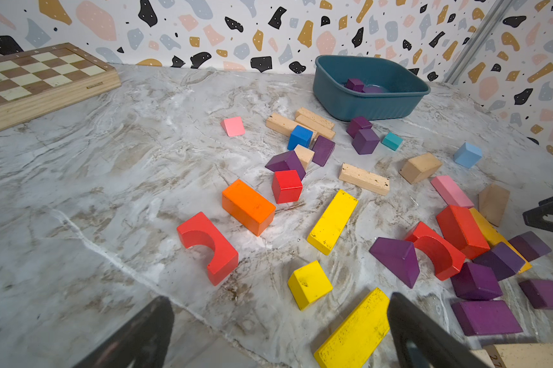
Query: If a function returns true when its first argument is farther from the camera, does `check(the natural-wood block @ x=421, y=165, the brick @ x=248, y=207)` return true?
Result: Yes.
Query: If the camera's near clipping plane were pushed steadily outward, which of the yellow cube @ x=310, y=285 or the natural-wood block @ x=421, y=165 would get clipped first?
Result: The yellow cube.
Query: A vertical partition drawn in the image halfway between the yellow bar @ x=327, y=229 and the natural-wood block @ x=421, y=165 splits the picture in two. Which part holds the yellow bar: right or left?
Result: Left.
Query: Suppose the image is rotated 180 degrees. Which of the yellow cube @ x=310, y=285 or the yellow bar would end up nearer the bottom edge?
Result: The yellow bar.
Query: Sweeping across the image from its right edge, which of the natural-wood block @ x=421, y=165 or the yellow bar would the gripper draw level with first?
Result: The natural-wood block.
